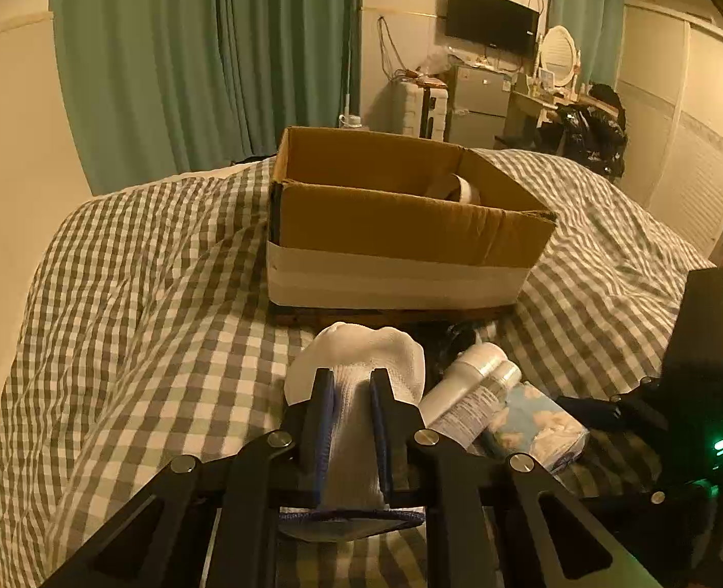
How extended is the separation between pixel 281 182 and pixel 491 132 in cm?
201.7

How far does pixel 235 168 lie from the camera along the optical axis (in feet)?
2.057

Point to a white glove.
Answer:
(361,358)

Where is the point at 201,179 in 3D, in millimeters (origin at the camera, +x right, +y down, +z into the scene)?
(-266, -192, 453)

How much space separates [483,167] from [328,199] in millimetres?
220

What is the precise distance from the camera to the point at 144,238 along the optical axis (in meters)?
0.325

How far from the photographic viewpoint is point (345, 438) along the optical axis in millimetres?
103

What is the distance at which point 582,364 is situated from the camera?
0.183m

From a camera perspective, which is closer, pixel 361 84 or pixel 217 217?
pixel 217 217

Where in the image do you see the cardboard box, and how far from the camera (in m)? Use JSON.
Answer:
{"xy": [402, 235], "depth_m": 0.185}

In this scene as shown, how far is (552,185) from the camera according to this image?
37.8cm

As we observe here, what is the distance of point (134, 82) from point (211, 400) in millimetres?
1176

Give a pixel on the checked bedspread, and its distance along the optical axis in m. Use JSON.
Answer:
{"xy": [131, 307], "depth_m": 0.262}

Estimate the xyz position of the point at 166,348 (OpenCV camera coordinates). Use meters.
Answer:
(-0.121, 0.034, 0.167)

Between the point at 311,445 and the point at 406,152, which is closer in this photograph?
the point at 311,445

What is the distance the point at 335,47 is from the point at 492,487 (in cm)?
228.5

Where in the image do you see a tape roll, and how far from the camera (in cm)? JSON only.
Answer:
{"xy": [458, 189], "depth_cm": 30.0}

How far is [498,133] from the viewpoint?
5.578 ft

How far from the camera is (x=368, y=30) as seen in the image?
1.496 meters

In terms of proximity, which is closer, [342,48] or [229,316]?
[229,316]

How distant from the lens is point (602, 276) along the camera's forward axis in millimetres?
225
